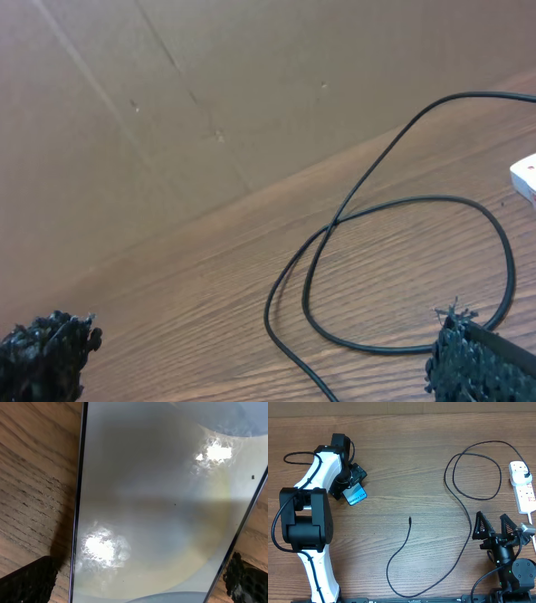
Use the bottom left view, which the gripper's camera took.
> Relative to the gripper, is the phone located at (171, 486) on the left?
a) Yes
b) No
b) No
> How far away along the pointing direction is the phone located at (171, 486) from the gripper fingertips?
0.7 centimetres.
